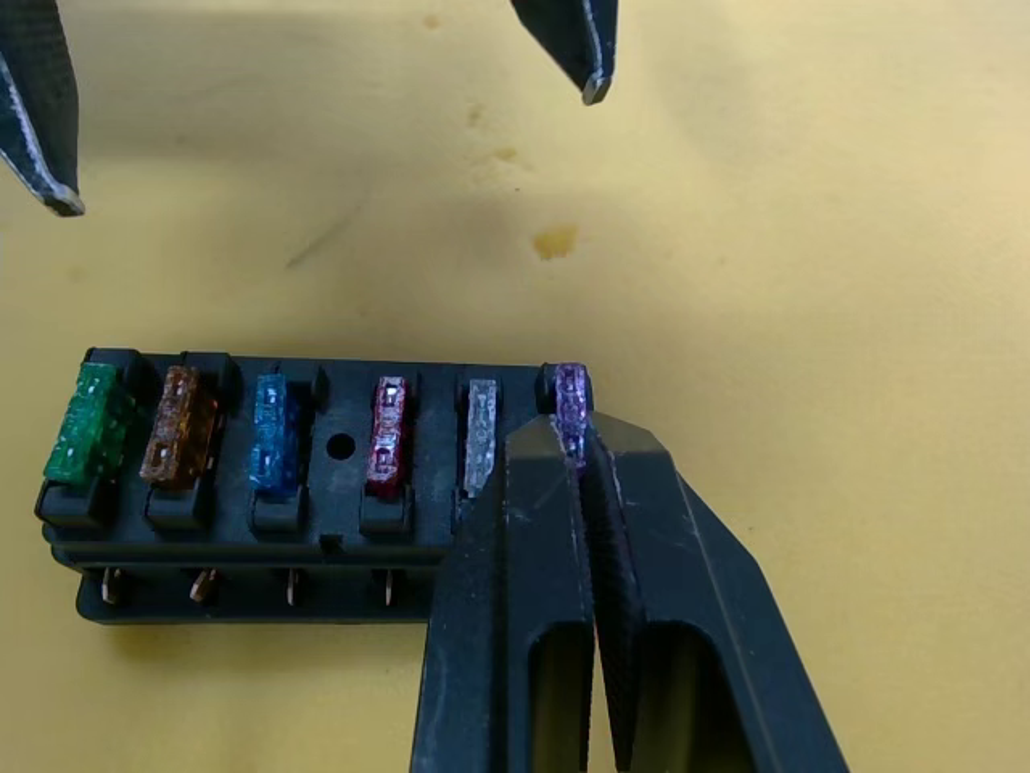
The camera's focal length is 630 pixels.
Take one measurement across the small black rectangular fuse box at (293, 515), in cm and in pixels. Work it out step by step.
Physical size ≈ 4.6 cm
Edges: (289, 621), (299, 359)
Apparent size = √((299 − 289)² + (621 − 359)²) = 262 px
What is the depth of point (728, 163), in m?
0.179
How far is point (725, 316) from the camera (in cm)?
15.4
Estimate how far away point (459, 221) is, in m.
0.166
